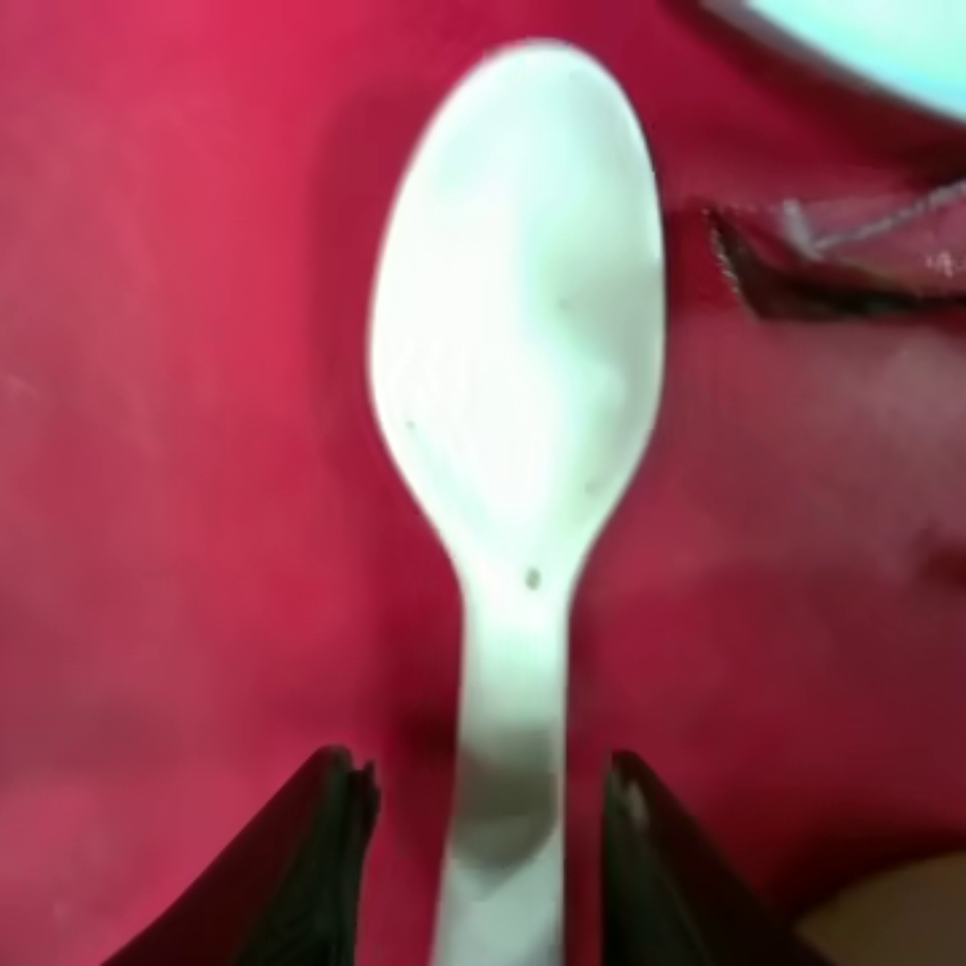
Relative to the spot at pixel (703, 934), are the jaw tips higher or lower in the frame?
higher
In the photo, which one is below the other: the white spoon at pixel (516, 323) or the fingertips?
the fingertips
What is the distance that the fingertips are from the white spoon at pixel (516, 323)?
5.1 centimeters
